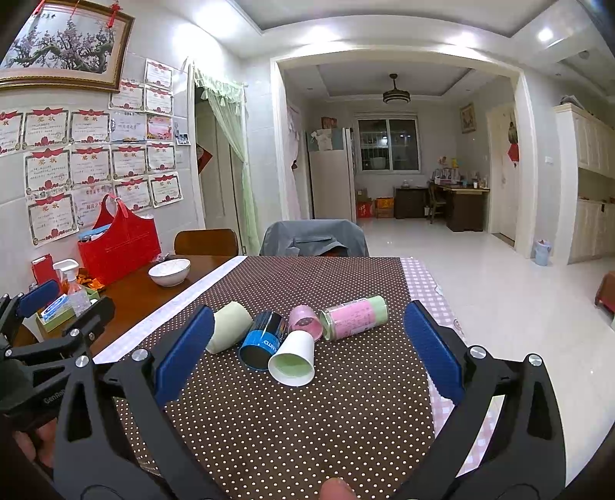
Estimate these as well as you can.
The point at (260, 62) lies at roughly 2.18 m from the camera.
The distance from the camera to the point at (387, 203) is 4.65 m.
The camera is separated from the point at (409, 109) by 4.19 m.
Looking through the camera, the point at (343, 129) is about 3.63 m away.
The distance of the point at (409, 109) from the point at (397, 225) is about 2.58 m.
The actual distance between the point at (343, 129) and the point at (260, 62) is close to 1.86 m.
